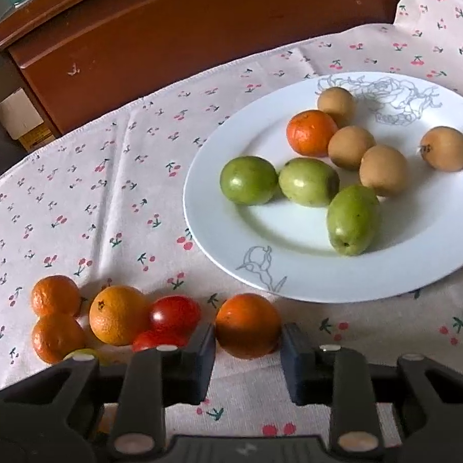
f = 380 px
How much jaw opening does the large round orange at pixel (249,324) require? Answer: 2.5 cm
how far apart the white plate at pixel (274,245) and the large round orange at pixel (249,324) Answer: Around 6.7 cm, point to point.
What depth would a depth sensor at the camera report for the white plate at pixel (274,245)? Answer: Roughly 19.6 cm.
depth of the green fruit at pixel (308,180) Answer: About 19.5 cm.
